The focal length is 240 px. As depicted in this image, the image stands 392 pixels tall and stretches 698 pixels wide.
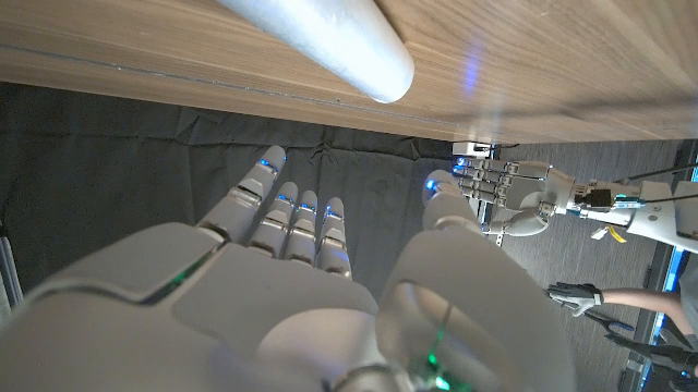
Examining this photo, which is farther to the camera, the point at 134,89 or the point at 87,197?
the point at 87,197

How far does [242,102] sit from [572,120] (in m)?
0.637

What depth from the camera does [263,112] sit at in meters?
0.578

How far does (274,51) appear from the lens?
0.243 meters

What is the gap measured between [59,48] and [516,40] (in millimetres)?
468

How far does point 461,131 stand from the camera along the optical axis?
68.3 cm

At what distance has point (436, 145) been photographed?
3.393 ft

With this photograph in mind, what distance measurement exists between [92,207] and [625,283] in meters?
2.498

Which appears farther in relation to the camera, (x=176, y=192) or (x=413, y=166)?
(x=413, y=166)

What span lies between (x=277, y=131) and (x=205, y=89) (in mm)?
337

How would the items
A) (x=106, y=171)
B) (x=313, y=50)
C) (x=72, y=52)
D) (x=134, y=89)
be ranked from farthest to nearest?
(x=106, y=171) > (x=134, y=89) > (x=72, y=52) > (x=313, y=50)

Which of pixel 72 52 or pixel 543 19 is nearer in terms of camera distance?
pixel 543 19

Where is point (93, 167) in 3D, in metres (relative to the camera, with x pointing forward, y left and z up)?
(0.581, 0.604, 0.077)

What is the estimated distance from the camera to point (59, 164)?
555mm

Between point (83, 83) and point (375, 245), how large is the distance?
928 millimetres

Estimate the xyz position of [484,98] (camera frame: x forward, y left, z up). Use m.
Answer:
(0.356, -0.207, 0.141)

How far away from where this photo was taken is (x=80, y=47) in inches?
10.44

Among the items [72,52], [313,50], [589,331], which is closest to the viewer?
[313,50]

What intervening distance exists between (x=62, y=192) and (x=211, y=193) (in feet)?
1.011

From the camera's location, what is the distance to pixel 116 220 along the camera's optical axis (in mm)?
633

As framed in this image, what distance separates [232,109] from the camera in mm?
559

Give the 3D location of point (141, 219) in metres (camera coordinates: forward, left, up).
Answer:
(0.655, 0.550, -0.044)

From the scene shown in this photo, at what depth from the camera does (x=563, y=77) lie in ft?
0.870
